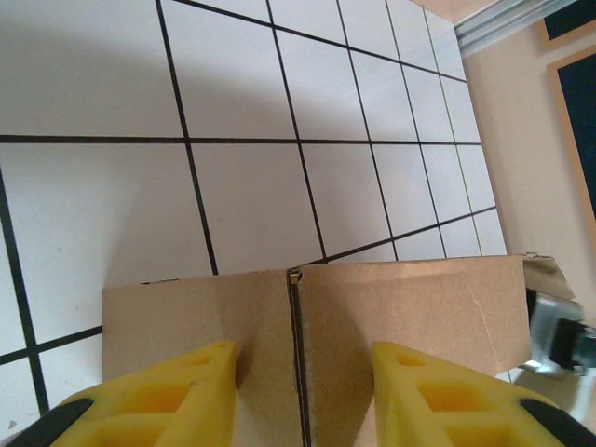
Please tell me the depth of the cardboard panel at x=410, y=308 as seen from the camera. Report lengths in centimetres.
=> 10.8
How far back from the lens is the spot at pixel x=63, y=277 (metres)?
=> 0.180
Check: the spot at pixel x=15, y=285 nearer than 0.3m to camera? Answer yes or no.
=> yes
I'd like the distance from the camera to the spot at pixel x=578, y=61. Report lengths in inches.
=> 19.9
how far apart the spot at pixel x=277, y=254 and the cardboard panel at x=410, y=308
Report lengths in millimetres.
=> 170
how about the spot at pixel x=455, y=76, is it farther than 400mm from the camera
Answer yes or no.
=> yes
